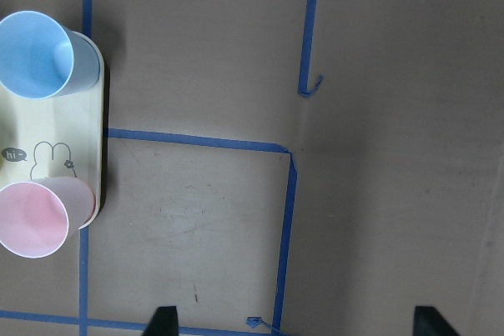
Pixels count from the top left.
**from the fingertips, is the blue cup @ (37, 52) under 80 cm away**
yes

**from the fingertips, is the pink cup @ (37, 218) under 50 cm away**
yes

